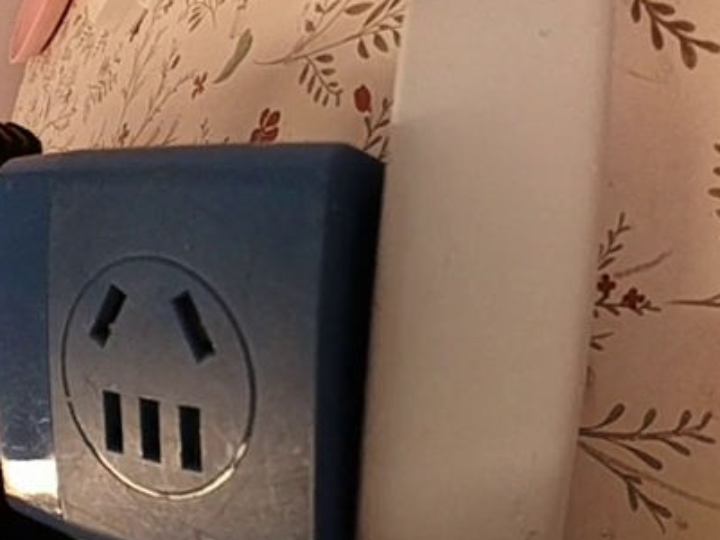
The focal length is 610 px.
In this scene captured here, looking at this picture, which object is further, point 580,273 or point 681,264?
point 681,264

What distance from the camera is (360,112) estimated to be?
0.567 feet

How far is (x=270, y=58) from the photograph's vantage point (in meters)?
0.215

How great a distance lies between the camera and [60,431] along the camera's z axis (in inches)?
3.21

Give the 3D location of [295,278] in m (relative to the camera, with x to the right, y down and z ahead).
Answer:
(-0.007, 0.001, 0.068)

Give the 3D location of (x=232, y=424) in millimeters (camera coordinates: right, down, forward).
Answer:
(-16, 19, 72)

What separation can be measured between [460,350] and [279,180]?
0.029 m

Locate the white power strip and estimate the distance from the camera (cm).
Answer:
(494, 223), 7.0 cm

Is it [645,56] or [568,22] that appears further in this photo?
[645,56]

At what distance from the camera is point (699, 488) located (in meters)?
0.092

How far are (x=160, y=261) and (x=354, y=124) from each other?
0.110 meters

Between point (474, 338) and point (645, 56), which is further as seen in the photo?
point (645, 56)

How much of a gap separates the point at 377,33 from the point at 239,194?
0.401 feet

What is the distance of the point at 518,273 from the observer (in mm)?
69

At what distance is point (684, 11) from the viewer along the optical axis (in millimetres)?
107

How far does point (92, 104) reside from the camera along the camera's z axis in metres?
0.373

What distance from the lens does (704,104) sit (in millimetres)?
102

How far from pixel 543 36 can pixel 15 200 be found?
77mm
